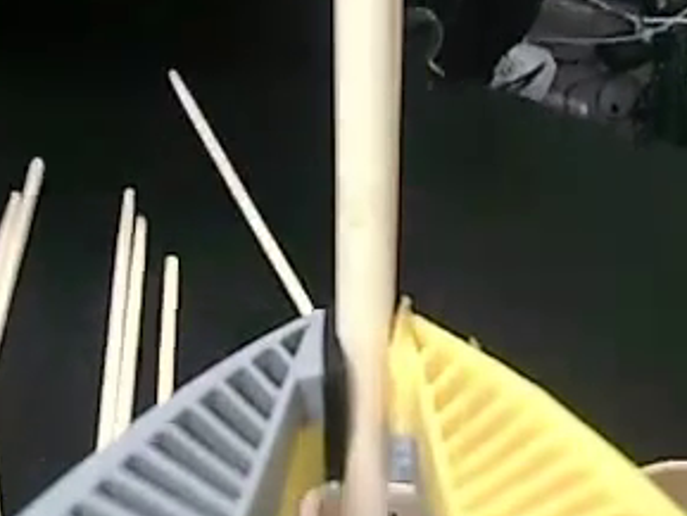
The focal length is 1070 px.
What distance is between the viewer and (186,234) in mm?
493

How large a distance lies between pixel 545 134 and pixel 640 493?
0.497 meters

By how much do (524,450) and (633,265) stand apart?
1.480 feet

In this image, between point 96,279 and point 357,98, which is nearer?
point 357,98

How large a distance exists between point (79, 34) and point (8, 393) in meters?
0.200

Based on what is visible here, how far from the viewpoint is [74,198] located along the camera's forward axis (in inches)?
19.38

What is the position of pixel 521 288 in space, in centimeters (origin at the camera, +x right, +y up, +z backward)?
(8.6, -1.5, -51.6)

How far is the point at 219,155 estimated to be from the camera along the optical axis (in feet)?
1.705

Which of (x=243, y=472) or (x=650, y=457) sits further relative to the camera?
(x=650, y=457)

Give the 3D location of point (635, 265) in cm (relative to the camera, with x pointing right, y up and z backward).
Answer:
(14.9, -0.4, -54.0)

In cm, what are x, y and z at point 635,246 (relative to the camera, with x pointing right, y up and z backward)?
(15.1, 0.6, -54.7)

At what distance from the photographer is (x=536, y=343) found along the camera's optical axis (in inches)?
19.66

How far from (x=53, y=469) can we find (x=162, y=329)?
72 millimetres

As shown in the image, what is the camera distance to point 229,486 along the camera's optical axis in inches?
4.10

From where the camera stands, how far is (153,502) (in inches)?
3.91

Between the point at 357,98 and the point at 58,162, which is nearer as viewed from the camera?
the point at 357,98

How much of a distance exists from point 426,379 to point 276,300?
362 mm

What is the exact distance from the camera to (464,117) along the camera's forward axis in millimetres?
573

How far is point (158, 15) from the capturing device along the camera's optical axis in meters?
0.568

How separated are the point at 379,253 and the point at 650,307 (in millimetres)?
418

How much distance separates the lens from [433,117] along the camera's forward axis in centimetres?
56.8
